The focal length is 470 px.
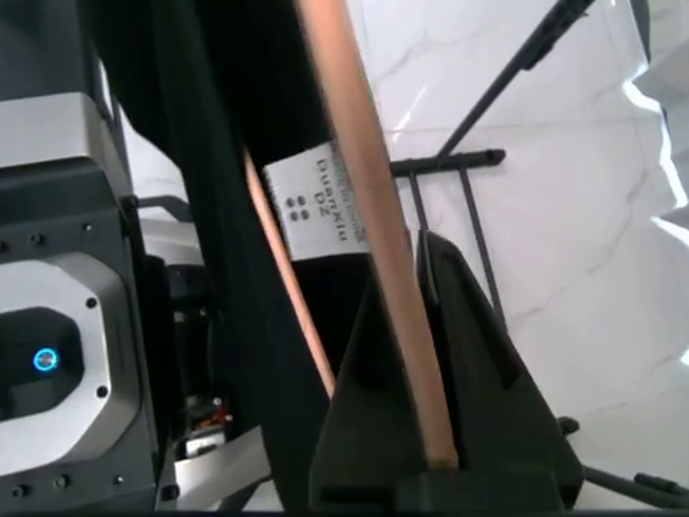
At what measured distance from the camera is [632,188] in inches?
51.08

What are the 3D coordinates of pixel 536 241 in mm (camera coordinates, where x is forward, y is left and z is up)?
(1223, -519, 43)

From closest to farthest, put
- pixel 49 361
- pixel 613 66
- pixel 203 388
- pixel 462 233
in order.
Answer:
pixel 49 361, pixel 203 388, pixel 462 233, pixel 613 66

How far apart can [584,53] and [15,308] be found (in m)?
1.56

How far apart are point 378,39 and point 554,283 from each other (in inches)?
32.16

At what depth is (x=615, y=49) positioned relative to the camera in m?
1.39

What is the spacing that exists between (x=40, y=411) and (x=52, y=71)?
24.0cm

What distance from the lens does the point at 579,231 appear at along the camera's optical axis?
49.13 inches

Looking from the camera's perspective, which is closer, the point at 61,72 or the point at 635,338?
the point at 61,72

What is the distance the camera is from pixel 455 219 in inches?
47.29

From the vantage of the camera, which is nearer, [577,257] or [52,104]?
[52,104]

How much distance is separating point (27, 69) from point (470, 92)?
1.15 metres

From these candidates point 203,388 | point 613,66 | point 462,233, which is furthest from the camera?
point 613,66

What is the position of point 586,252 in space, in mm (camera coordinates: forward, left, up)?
(1239, -670, 17)

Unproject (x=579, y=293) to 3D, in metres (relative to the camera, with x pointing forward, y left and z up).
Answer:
(1.211, -0.635, -0.096)

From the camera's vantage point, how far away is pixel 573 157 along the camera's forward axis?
4.242 feet

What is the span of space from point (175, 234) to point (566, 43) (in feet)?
4.15

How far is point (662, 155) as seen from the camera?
1.33 m

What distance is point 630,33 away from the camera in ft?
4.62

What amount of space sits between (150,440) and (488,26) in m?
1.41

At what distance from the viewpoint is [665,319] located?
123.2cm

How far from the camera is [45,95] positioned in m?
0.35

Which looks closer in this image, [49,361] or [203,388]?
[49,361]
